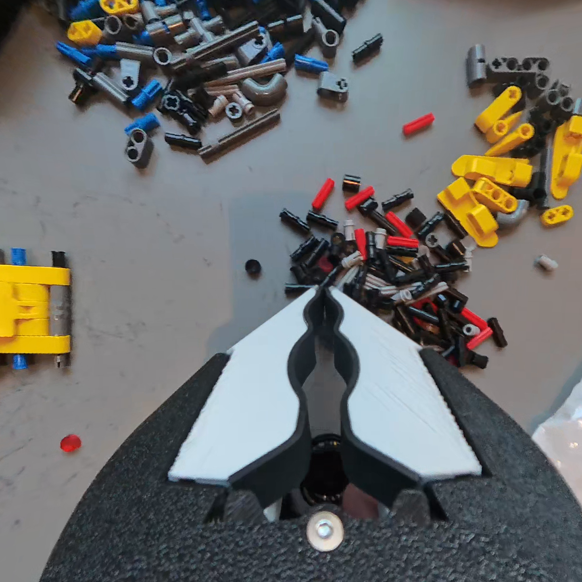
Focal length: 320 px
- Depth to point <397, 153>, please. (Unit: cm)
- Maybe 16.9 centimeters.
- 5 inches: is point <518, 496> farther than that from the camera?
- no
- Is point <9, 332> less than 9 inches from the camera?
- yes
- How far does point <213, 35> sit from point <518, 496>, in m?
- It's about 0.208 meters.
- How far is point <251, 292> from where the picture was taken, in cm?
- That's 16.9 centimeters.
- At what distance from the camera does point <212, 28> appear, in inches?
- Roughly 6.7 inches.
